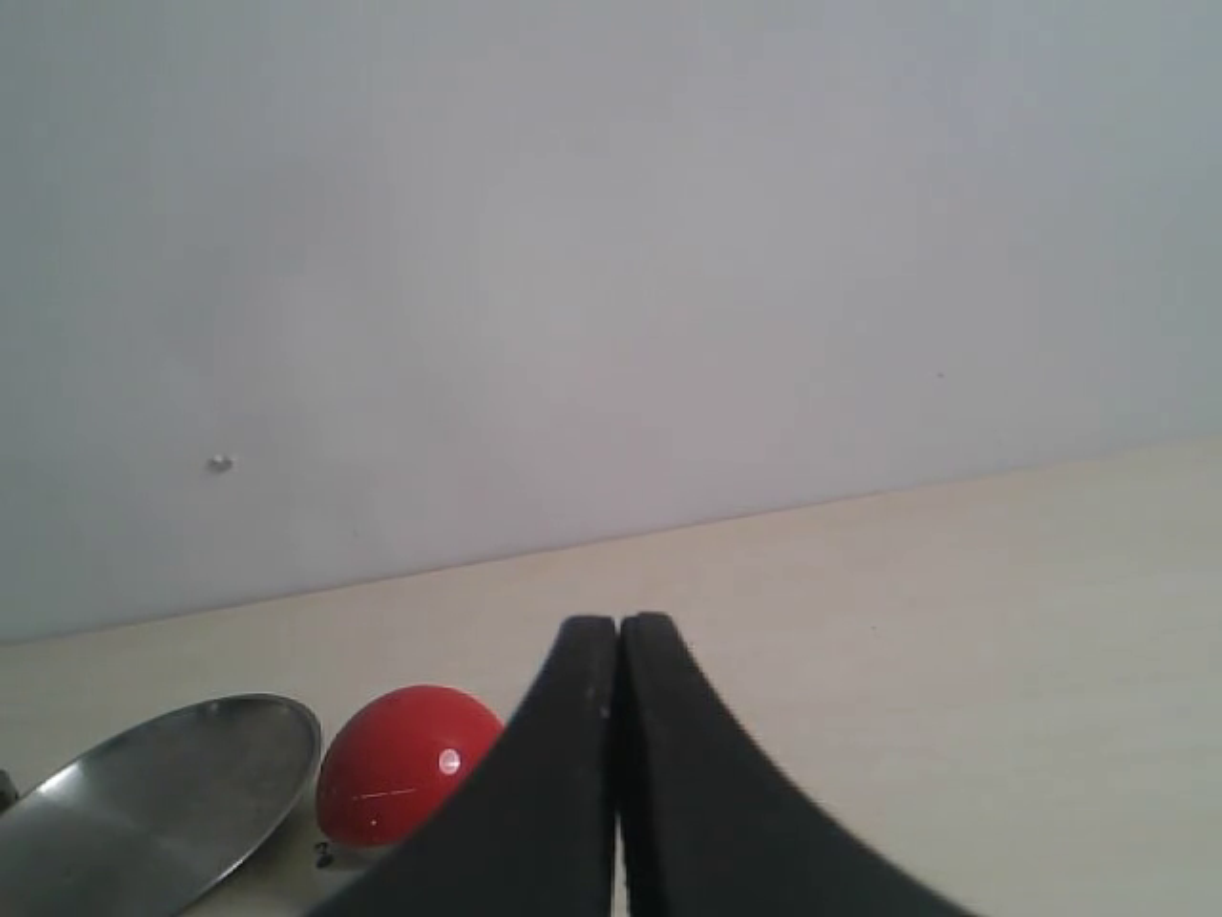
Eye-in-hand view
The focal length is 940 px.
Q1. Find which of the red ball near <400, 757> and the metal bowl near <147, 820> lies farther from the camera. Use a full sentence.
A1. For the red ball near <400, 757> versus the metal bowl near <147, 820>, the deeper object is the metal bowl.

